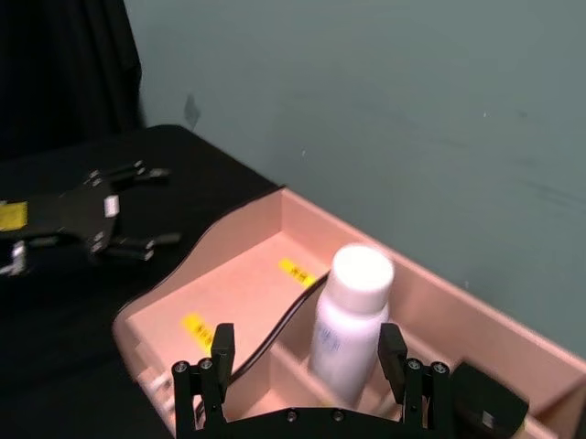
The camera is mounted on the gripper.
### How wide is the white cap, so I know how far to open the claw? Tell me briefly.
About 3.2 centimeters, judging by the image.

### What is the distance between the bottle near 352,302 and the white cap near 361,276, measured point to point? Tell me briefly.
It's about 1.5 centimeters.

